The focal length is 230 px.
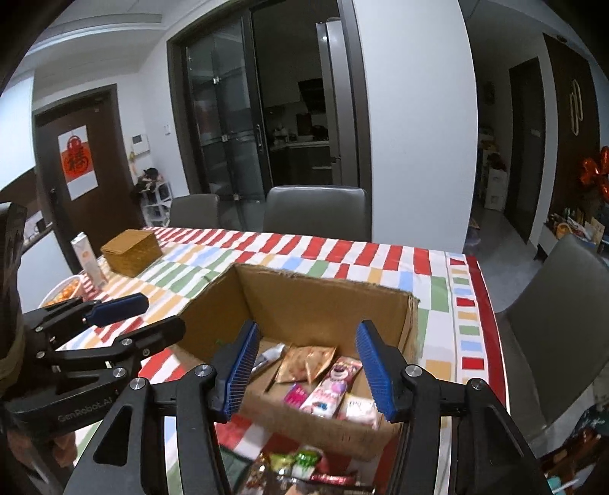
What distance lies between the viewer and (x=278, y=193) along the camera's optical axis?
2.663 ft

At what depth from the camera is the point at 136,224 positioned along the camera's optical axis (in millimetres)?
1905

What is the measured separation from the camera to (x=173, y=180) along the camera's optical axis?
73.97 inches

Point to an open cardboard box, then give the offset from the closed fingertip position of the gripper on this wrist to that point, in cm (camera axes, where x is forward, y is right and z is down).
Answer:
(324, 301), offset (14.6, 1.8, 1.0)

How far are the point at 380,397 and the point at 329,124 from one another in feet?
5.41

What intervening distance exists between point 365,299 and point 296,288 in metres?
0.09

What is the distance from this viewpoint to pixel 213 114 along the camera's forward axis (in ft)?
4.90

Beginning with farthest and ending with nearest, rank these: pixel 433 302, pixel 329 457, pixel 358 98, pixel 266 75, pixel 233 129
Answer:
pixel 266 75 → pixel 233 129 → pixel 358 98 → pixel 433 302 → pixel 329 457

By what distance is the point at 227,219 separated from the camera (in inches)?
81.10

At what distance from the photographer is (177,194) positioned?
1.96 m

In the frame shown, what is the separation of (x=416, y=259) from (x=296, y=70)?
362.5cm

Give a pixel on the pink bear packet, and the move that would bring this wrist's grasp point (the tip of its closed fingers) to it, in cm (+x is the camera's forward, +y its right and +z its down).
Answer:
[331, 385], offset (13.6, 2.9, 11.7)

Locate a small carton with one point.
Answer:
[90,263]

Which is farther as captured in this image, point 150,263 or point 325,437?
point 150,263

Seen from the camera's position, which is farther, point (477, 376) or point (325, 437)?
point (477, 376)

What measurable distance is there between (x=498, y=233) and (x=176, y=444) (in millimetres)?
2997

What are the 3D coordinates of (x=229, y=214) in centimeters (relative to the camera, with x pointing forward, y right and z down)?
(201.9, -71.1, -42.8)

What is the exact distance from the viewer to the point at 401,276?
1.584ft

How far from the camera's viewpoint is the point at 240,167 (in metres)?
1.69

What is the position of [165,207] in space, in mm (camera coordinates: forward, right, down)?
(1901, -1356, -523)
